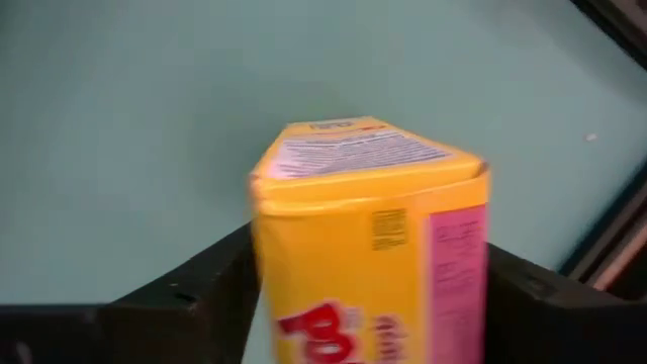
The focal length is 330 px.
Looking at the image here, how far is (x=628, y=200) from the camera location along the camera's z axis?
19.5cm

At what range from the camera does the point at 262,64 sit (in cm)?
15.9

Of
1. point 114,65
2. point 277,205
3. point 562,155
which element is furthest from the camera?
point 562,155

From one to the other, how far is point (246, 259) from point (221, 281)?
0.047 ft

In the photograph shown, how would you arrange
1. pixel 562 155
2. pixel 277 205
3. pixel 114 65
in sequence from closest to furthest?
pixel 277 205 → pixel 114 65 → pixel 562 155

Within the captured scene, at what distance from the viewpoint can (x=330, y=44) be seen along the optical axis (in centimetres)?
15.9

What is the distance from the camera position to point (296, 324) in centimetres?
6.1

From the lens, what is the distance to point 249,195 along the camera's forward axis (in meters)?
0.17

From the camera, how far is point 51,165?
6.36 inches

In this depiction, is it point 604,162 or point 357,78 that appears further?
point 604,162

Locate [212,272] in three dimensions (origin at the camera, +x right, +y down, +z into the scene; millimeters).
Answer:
(-23, 19, 69)

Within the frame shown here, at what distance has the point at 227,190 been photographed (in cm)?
17.2

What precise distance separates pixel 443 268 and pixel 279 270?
0.101 feet

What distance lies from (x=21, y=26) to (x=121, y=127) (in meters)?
0.06

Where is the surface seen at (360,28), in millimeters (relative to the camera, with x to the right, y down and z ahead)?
(18, -75, 159)

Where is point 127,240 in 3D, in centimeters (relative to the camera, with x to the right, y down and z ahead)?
(-10.5, 3.0, 17.4)

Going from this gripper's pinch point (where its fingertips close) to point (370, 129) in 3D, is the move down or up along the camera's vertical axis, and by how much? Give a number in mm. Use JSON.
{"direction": "up", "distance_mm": 38}

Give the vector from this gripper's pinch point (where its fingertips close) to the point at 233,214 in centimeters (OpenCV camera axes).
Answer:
(-5.9, -0.2, 6.7)

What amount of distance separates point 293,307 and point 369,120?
0.11m

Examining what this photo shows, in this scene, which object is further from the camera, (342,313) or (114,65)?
(114,65)

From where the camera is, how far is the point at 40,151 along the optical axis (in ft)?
0.52

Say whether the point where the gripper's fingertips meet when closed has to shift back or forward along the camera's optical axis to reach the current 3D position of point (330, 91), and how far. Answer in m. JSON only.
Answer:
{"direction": "forward", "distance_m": 0.055}

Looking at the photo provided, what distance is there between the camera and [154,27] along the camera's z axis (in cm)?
15.0

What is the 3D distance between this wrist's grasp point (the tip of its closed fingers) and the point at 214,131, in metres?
0.10

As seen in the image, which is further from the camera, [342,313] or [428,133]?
[428,133]

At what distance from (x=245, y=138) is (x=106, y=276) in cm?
10.9
